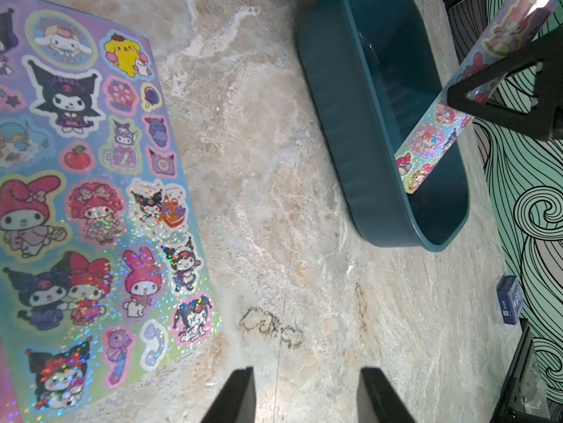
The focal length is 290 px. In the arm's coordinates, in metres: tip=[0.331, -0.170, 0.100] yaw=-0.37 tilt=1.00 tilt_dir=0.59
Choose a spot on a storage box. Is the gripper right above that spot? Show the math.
Storage box: at (339, 103)
Spot straight below the gripper: (194, 349)
Gap right in the picture: about 0.094 m
Gap up in the picture: about 0.178 m
Picture right, in the arm's axes = (cos(yaw), sin(yaw)) = (cos(-0.37), sin(-0.37)) = (0.932, -0.362)
Picture up, in the arm's axes = (-sin(yaw), cos(yaw)) = (0.362, 0.932)
Move = gap right * picture right + gap up * picture up = 0.094 * (0.932, -0.362) + 0.178 * (0.362, 0.932) = (0.152, 0.132) m
Goal = tip + move = (0.331, -0.170) + (0.152, 0.132) = (0.483, -0.038) m
Length of the move = sqrt(0.152^2 + 0.132^2) = 0.201 m
Lined up (within 0.02 m)? 0.201 >= 0.02, so no
